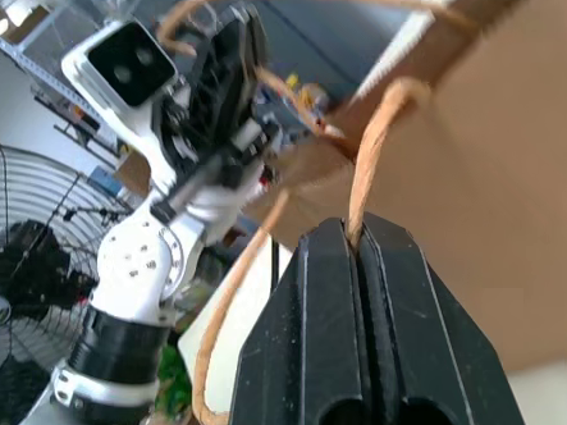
Question: depth from camera for pixel (362, 236)
In centimeters, please. Leave out the unit.
Answer: 8.2

Question: Estimate the camera's range to pixel (122, 62). In centimeters, please. Leave out the unit.
Answer: 26.4

Question: Which is at a greater distance from the camera, pixel (314, 318) or pixel (182, 251)?
Answer: pixel (182, 251)

Question: Depth of pixel (76, 351) from the viewer? In centimeters, please. Leave out the unit.
Answer: 31.6

